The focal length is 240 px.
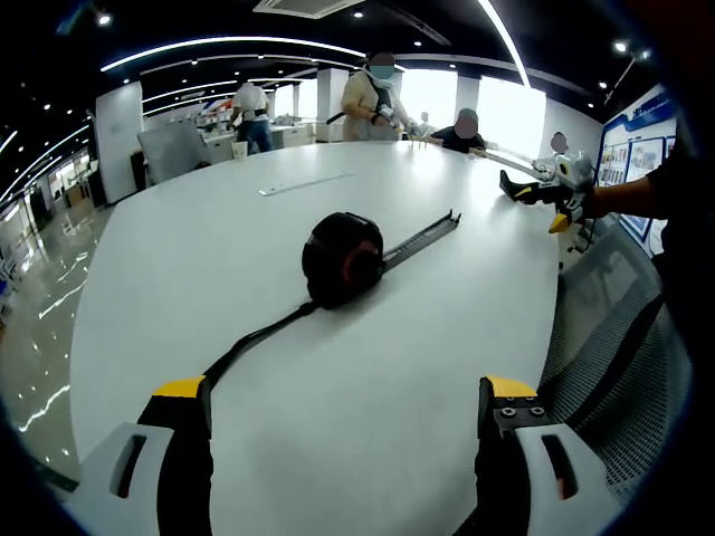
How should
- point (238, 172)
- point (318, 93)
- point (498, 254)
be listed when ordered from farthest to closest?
point (318, 93) → point (238, 172) → point (498, 254)

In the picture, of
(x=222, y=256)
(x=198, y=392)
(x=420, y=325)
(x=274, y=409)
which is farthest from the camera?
(x=222, y=256)

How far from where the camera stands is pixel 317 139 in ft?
15.167

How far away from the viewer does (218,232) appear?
0.368 metres

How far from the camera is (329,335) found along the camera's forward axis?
220mm

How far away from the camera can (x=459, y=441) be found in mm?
137

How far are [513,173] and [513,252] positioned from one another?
1.186 metres

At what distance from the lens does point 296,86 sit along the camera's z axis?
526.0 cm

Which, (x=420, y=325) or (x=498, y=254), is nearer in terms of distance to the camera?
(x=420, y=325)

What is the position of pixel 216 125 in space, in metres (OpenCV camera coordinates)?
(-2.864, -3.089, 3.706)

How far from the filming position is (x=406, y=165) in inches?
32.67

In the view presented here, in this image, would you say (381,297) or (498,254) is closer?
(381,297)

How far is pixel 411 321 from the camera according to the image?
0.783ft

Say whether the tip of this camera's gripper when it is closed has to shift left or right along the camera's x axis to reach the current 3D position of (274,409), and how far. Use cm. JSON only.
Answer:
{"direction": "left", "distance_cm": 6.4}

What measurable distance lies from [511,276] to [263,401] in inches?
14.39

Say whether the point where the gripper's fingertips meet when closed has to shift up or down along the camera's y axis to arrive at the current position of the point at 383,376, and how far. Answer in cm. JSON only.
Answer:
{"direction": "down", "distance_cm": 3.3}

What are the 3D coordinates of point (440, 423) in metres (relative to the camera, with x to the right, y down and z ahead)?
(0.072, 0.123, 0.151)

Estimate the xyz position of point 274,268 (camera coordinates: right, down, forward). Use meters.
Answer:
(-0.100, -0.003, 0.296)

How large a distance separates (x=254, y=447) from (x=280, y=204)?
43.4 centimetres

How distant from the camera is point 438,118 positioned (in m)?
4.649

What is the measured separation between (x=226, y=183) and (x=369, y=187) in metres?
0.426

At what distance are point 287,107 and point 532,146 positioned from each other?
6515 mm

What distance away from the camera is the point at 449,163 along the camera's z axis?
1017 mm

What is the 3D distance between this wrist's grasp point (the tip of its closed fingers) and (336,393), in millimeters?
73

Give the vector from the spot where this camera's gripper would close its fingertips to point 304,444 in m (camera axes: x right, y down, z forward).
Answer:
(-0.038, 0.070, 0.022)

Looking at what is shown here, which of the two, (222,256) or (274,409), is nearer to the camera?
(274,409)

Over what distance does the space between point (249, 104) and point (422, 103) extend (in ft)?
15.030
